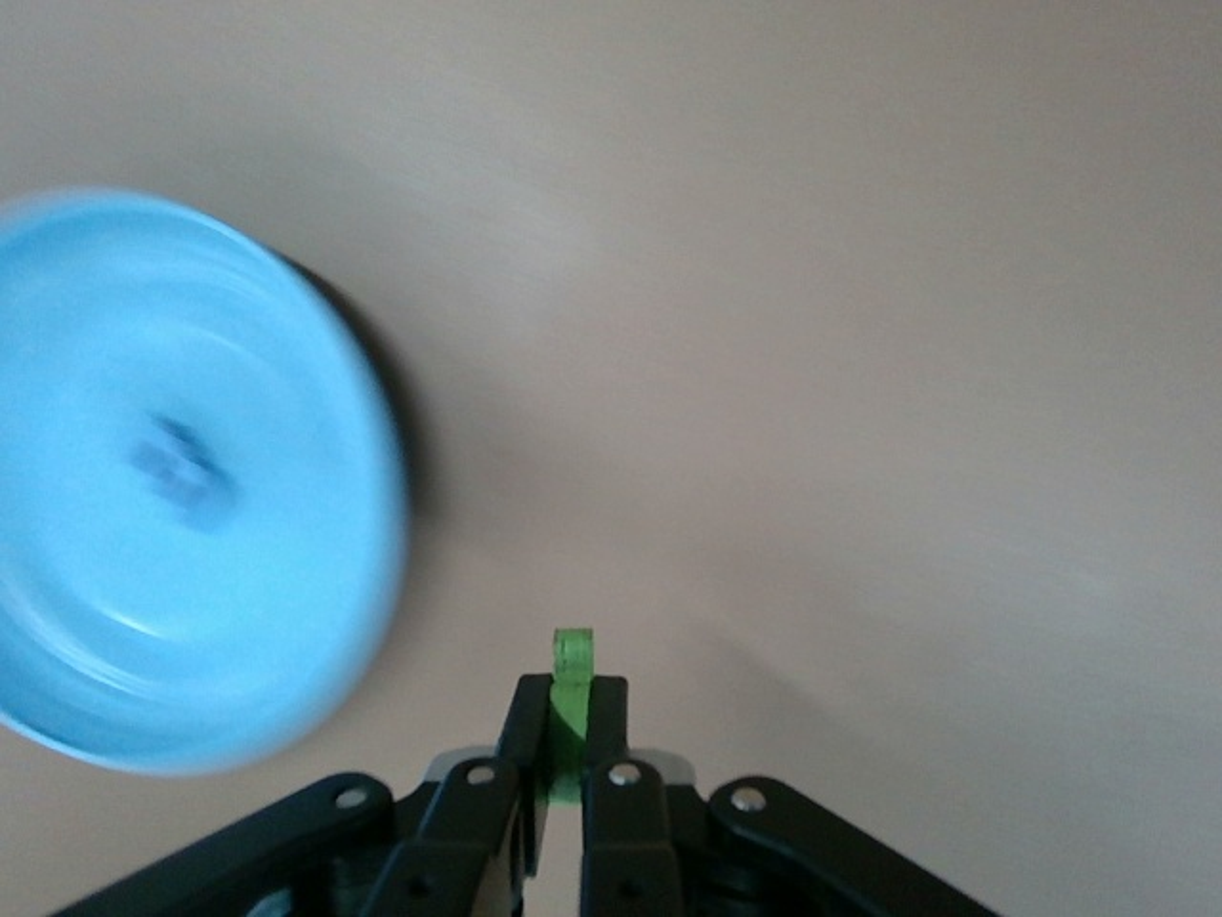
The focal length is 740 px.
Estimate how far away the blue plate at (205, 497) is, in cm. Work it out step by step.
Physical span ≈ 19.0 cm
Edge pixels: (203, 214), (203, 770)
Span in pixels = 770 − 214 = 556 px
Distance from the camera = focal length × physical span / span in pixels = 740 × 19.0 / 556 = 25.3 cm
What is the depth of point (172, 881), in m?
0.092
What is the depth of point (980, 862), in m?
0.250
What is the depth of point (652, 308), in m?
0.247
